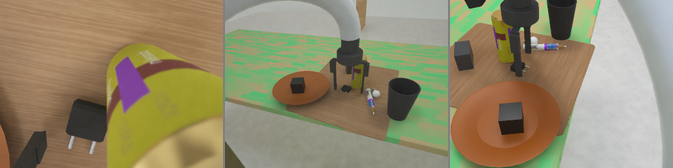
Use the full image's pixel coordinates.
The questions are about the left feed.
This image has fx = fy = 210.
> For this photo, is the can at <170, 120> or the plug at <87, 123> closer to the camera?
can
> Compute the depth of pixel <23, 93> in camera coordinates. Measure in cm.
17.1
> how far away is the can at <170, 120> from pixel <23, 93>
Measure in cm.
15.4
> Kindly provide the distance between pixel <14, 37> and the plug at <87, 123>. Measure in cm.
8.7
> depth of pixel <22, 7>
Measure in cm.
15.1
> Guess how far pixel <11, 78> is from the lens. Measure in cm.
16.7
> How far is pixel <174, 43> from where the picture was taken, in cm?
16.2
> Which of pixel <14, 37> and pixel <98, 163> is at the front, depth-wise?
pixel <14, 37>
